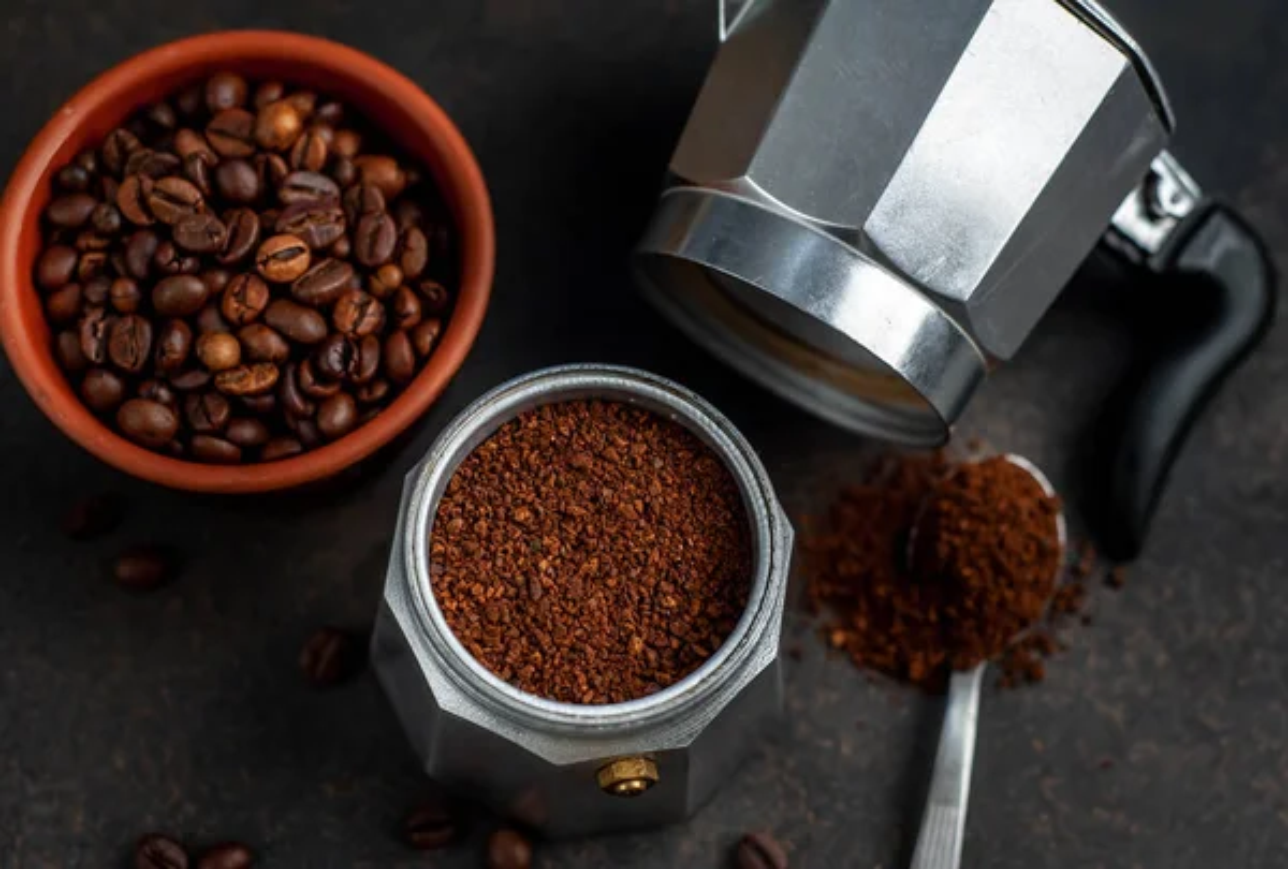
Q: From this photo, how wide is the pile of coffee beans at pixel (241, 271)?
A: 69 millimeters
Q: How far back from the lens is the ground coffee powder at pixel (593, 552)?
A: 378 millimeters
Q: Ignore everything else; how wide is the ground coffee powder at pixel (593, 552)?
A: 52 millimeters
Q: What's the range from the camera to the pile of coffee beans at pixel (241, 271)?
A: 389 millimeters
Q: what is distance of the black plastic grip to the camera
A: 425 millimeters
